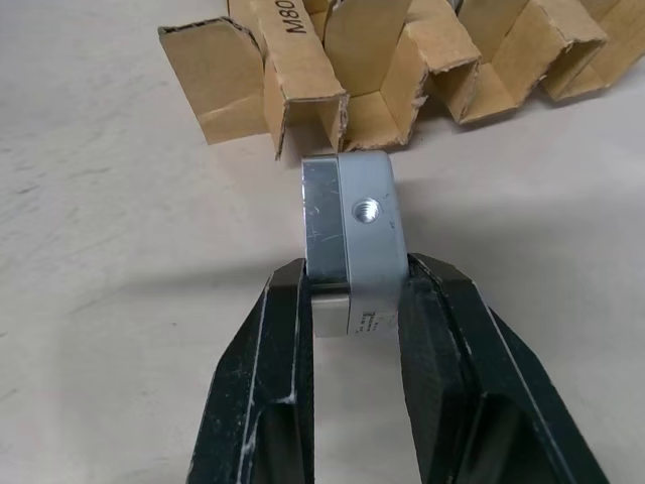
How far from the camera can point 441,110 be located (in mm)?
159

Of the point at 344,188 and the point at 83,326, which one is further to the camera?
the point at 83,326

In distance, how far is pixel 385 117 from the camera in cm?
14.2

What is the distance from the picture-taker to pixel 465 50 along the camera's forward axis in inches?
4.82

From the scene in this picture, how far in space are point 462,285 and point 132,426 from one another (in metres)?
0.10

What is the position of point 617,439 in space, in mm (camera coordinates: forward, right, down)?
(110, 84, 55)

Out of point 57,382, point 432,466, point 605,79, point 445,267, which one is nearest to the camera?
point 432,466

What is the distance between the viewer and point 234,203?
0.14m

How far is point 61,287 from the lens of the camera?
5.05 inches

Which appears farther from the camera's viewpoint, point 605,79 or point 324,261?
point 605,79

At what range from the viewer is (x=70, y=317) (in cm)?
12.4

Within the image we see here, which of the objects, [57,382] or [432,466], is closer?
[432,466]

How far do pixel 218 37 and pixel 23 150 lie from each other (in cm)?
9.3

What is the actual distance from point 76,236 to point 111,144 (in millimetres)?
39

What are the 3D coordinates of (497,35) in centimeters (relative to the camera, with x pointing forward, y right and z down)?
(13.6, 6.2, -7.1)

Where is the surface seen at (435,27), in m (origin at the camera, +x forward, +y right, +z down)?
(0.123, 0.037, -0.066)

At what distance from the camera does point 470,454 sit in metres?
0.06

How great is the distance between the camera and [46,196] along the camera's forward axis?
0.14 metres

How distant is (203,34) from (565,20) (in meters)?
0.11

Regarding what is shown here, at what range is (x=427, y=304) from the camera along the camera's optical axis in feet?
0.24

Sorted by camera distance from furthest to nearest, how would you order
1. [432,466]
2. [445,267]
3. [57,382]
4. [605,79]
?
[605,79]
[57,382]
[445,267]
[432,466]

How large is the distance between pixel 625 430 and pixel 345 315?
0.09 meters
